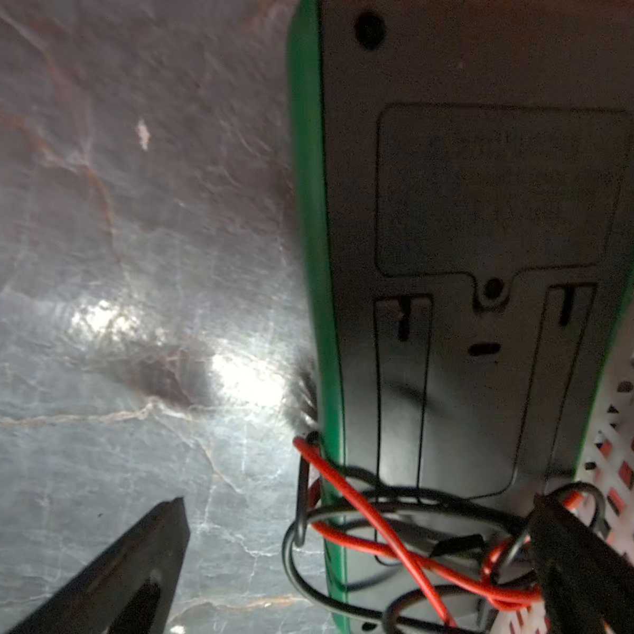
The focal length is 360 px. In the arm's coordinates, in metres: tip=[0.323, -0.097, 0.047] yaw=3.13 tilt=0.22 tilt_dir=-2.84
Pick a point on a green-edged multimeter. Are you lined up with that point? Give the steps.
Green-edged multimeter: pixel (484, 220)
Going straight down, the gripper lands at: (354, 509)
Gap right in the picture ≈ 0.030 m
Gap up in the picture ≈ 0.071 m
Picture right, in the arm's axes = (cos(yaw), sin(yaw)) = (cos(3.13), sin(3.13)) = (-1.000, 0.012)
Picture up, in the arm's axes = (-sin(yaw), cos(yaw)) = (-0.012, -1.000)
Move = gap right · picture right + gap up · picture up = 0.030 · (-1.000, 0.012) + 0.071 · (-0.012, -1.000) = (-0.031, -0.071) m
New position = tip + move = (0.323, -0.097) + (-0.031, -0.071) = (0.292, -0.168) m
Length of the move = √((-0.031)² + (-0.071)²) = 0.077 m
Lined up (within 0.02 m)? 0.077 ≥ 0.02, so no
